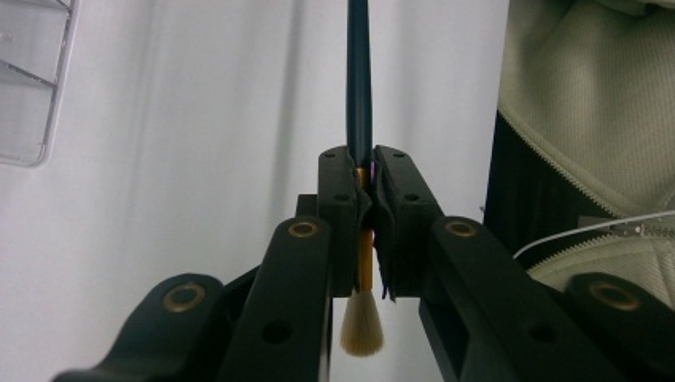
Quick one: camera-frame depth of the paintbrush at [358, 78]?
9.6 cm from the camera.

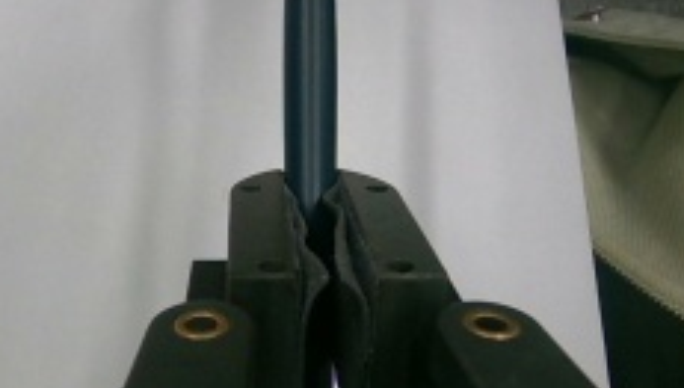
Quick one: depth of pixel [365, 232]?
8.5 cm from the camera.

